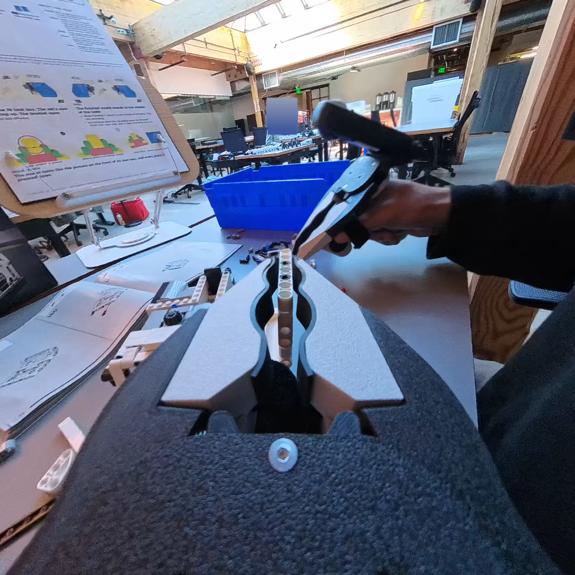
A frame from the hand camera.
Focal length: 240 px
Input: Report the depth difference of the stand at 133,238 with respect to the blue bin at 273,199.
A. 8 centimeters
B. 5 centimeters
Output: A.
Input: Depth to point 116,207, please.
A. 79 centimeters
B. 352 centimeters
C. 167 centimeters
D. 37 centimeters
Output: B.
Input: whether point 371,326 is farther from the viewer than point 73,567
A. No
B. Yes
Output: B.
Input: Which object, point 436,167 or point 161,303, has more distance to the camera?
A. point 161,303
B. point 436,167
Output: B.
Input: Depth estimate for point 343,450, please.
A. 5 centimeters
B. 3 centimeters
C. 8 centimeters
Output: A.
Input: How far is the blue bin at 273,199 away from the stand at 133,238?
A. 52 centimeters
B. 34 centimeters
C. 23 centimeters
Output: B.
Input: What distance separates point 567,330 from point 436,167?
A. 3368 centimeters
B. 345 centimeters
C. 737 centimeters
D. 1576 centimeters
Output: B.
